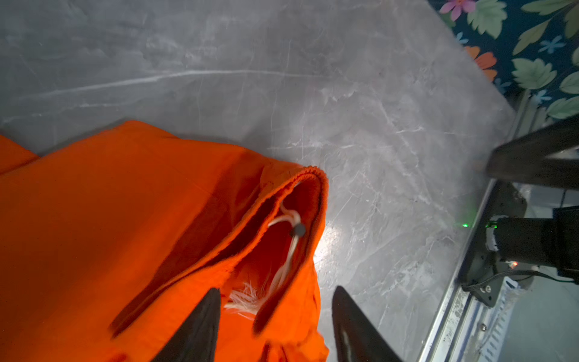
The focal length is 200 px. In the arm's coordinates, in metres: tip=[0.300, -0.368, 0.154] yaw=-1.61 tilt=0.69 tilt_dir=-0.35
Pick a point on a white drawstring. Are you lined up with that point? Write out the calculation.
White drawstring: pixel (246, 302)
Spot straight below the gripper: (245, 256)
Error right in the picture ≈ 0.001 m
Error up in the picture ≈ -0.041 m
Picture right, in the arm's axes = (cos(yaw), sin(yaw)) = (cos(-1.61), sin(-1.61)) = (-0.039, -0.999)
Picture up, in the arm's axes = (-sin(yaw), cos(yaw)) = (0.999, -0.039)
Move = error right × picture right + error up × picture up = 0.001 × (-0.039, -0.999) + (-0.041) × (0.999, -0.039) = (-0.041, 0.001) m
New position = tip + move = (0.300, -0.368) + (-0.041, 0.001) = (0.259, -0.367) m
Distance to move = √((-0.041)² + 0.001²) = 0.041 m
Lined up (within 0.02 m)? 0.041 ≥ 0.02, so no
